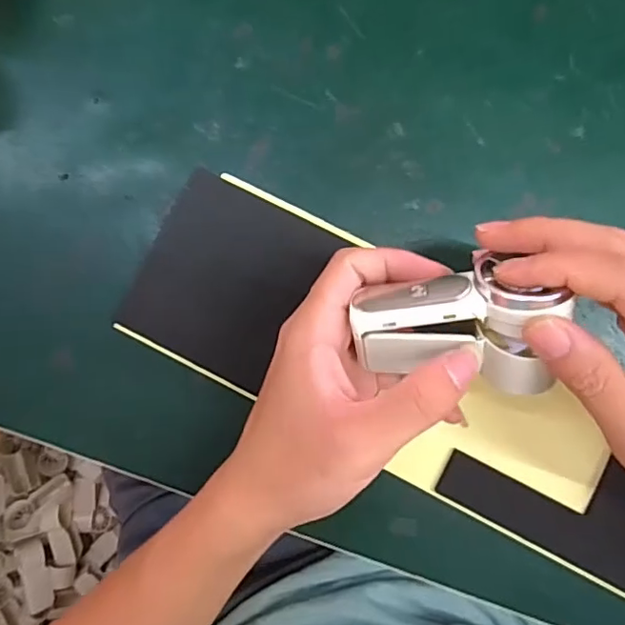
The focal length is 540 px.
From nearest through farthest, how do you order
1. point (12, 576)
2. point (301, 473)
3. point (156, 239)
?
point (301, 473), point (156, 239), point (12, 576)

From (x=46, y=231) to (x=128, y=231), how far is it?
0.051 metres

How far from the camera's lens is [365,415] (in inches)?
8.82

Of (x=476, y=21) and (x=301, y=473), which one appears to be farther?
(x=476, y=21)

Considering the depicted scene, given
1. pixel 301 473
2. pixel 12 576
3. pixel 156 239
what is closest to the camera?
pixel 301 473

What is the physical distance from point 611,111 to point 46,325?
0.354 metres

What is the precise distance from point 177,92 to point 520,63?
0.678 ft

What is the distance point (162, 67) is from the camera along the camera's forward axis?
12.19 inches

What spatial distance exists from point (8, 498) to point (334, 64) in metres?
0.730

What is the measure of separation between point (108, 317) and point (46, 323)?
0.038 m

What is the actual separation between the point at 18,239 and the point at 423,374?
247 millimetres

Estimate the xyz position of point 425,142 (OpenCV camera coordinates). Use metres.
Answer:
(0.067, -0.102, 0.314)

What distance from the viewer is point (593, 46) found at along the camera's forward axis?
0.313 m

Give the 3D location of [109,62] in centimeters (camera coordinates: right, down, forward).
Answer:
(-12.4, -15.3, 30.9)

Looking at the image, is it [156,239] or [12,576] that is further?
[12,576]

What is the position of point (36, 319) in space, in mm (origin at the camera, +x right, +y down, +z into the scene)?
(-162, 3, 314)

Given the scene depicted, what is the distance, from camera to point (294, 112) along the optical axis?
12.36 inches

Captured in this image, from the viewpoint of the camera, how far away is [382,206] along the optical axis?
1.029ft

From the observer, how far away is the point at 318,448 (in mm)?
226

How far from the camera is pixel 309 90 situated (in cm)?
31.4

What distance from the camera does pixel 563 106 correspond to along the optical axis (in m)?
0.313

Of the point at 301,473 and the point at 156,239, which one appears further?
the point at 156,239

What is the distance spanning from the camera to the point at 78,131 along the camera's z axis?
1.019ft
